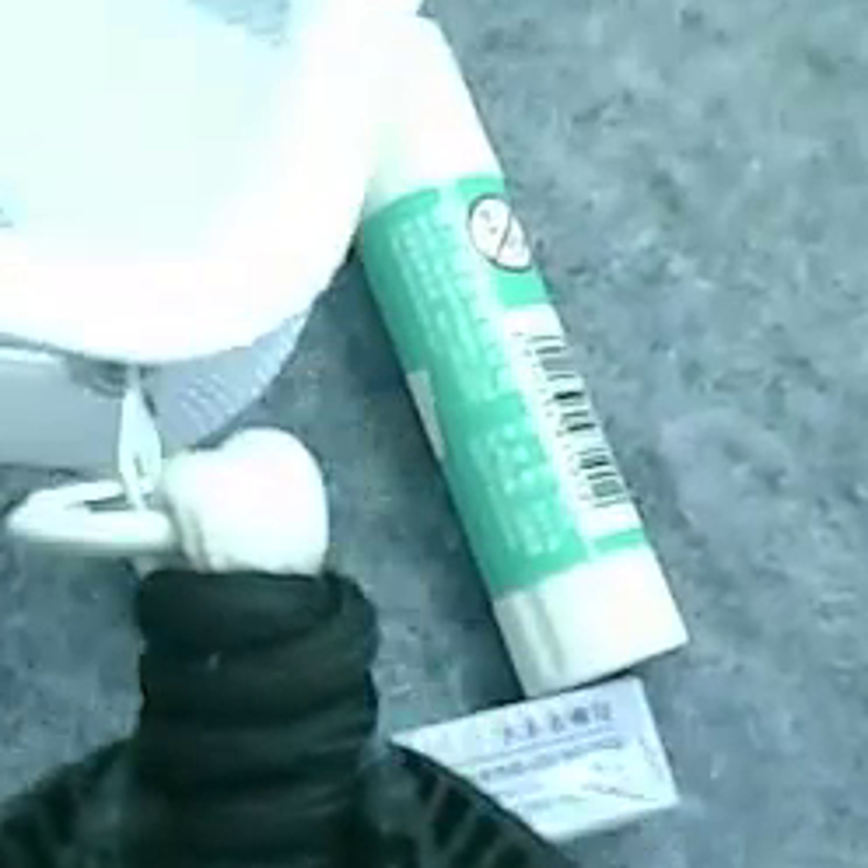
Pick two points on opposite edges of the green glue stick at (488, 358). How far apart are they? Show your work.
Real span ≈ 2.0 cm
Edges: (406, 391), (562, 329)
Span in pixels = √((562 - 406)² + (391 - 329)²) = 168 px
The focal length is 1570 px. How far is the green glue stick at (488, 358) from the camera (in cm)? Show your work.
Depth = focal length · real span / span in pixels = 1570 · 2.0 / 168 = 18.7 cm
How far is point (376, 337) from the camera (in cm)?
20.0
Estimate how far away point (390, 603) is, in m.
0.20
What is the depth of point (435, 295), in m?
0.18
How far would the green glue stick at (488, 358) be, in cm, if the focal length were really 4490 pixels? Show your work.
Depth = focal length · real span / span in pixels = 4490 · 2.0 / 168 = 53.5 cm
